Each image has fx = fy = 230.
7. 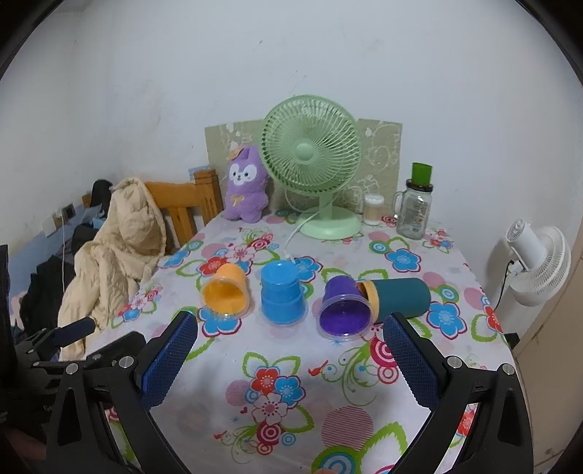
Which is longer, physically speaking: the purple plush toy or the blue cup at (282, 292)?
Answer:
The purple plush toy.
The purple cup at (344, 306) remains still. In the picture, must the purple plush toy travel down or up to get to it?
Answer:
Down.
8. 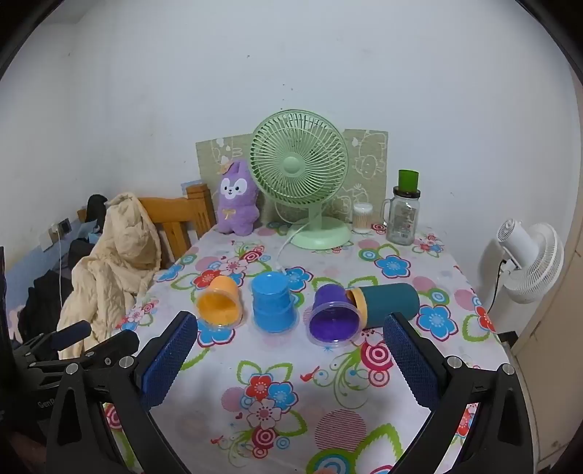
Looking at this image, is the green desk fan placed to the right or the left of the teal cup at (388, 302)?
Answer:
Left.
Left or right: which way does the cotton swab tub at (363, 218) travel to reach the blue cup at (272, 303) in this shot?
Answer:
Left.
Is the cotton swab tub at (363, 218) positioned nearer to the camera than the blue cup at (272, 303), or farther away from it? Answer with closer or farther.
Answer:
Farther.
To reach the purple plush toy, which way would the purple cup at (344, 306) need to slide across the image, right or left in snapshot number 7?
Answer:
Left.
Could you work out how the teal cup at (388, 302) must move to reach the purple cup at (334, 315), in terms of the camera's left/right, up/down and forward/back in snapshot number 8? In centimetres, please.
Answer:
Left 7.5 cm; down 2.6 cm; forward 3.8 cm.
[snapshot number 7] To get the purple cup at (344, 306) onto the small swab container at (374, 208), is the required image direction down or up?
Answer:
Up.
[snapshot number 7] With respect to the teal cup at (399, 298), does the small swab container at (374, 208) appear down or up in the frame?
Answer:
Up.
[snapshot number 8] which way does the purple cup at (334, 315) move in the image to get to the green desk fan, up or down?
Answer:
Up.
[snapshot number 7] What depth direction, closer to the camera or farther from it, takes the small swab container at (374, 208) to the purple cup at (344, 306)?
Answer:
Closer.
